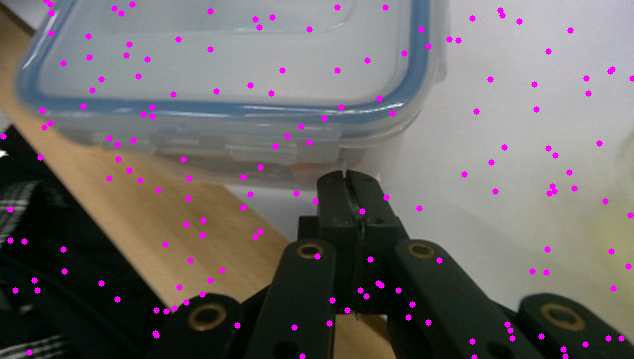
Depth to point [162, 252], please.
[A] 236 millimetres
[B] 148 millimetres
[B]
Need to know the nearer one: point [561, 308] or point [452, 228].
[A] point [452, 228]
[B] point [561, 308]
[B]
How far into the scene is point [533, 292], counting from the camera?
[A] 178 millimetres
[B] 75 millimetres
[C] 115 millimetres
[C]
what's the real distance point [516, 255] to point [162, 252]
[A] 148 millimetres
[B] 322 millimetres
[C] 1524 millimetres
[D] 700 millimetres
[A]
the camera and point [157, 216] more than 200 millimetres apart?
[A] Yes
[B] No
[B]
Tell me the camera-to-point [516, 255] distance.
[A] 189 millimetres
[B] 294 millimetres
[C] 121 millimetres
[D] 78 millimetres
[C]
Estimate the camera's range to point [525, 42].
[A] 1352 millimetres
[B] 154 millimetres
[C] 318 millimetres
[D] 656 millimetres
[B]
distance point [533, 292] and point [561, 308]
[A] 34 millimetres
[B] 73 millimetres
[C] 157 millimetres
[B]
